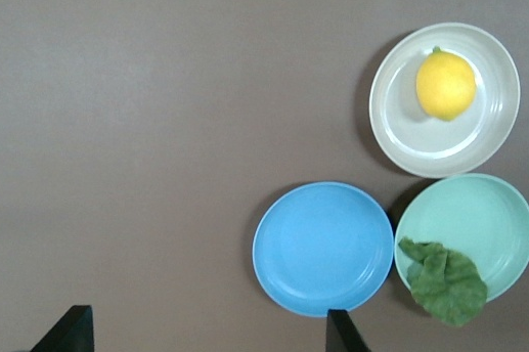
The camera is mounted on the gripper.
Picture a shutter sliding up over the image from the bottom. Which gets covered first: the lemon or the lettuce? The lettuce.
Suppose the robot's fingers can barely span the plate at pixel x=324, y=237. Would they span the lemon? Yes.
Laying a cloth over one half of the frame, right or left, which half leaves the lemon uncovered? Left.
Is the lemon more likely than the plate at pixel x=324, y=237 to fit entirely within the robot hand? Yes.
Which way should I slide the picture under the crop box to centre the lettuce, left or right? Left.
